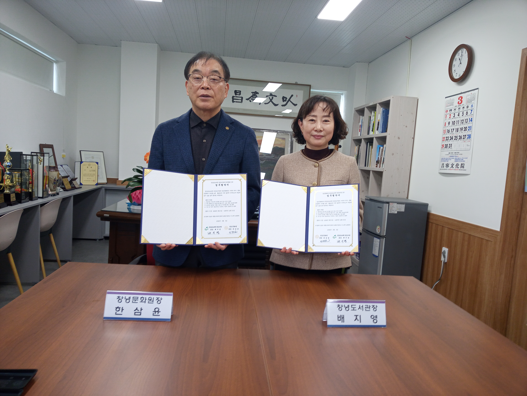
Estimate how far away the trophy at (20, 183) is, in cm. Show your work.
Endpoints: (19, 168), (25, 202)
Real span ≈ 30.4 cm
Apparent span = √((25 − 19)² + (202 − 168)²) = 35 px
Focal length ≈ 430 px
Distance = focal length × real span / apparent span = 430 × 30.4 / 35 = 373.5 cm
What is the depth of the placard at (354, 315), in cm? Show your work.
Endpoints: (323, 313), (385, 313)
Real span ≈ 20.3 cm
Apparent span = 385 − 323 = 62 px
Distance = focal length × real span / apparent span = 430 × 20.3 / 62 = 140.8 cm
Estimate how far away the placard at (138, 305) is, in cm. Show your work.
Endpoints: (104, 305), (172, 307)
Real span ≈ 20.5 cm
Apparent span = √((172 − 104)² + (307 − 305)²) = 68 px
Distance = focal length × real span / apparent span = 430 × 20.5 / 68 = 129.6 cm
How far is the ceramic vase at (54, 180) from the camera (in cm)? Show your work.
Endpoints: (54, 165), (54, 195)
Real span ≈ 30.5 cm
Apparent span = 195 − 165 = 30 px
Distance = focal length × real span / apparent span = 430 × 30.5 / 30 = 437.2 cm
